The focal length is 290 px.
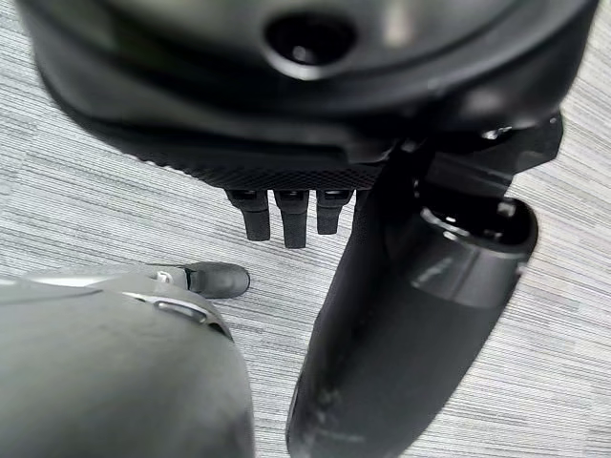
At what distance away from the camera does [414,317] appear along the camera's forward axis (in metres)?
0.06

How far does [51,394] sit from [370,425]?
0.308ft

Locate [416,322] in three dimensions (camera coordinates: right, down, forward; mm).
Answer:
(21, 18, 63)

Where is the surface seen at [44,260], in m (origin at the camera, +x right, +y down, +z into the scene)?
(-0.460, 0.033, 0.484)

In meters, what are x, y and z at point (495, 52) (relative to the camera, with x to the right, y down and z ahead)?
(0.028, -0.030, 0.045)

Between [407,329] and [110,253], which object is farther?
[110,253]

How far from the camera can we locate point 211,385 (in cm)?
16.1

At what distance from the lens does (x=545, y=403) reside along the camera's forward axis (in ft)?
2.58

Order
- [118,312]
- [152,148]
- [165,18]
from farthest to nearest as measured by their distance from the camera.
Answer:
[118,312], [152,148], [165,18]

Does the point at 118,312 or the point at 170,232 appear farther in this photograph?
the point at 170,232

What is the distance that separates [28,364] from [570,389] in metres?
1.15

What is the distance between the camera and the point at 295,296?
0.59 metres

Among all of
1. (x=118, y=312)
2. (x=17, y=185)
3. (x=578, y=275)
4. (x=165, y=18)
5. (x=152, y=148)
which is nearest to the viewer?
(x=165, y=18)

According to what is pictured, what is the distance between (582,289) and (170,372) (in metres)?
1.07

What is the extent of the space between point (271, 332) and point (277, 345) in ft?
0.10

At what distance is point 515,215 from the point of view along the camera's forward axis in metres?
0.07

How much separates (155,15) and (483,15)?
0.05 metres

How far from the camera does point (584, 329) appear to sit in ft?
2.72

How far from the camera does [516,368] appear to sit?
752mm

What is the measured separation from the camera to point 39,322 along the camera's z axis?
110mm

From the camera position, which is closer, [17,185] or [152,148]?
[152,148]

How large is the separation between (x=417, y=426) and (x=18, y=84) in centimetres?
73.1

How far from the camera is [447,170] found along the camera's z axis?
0.203ft
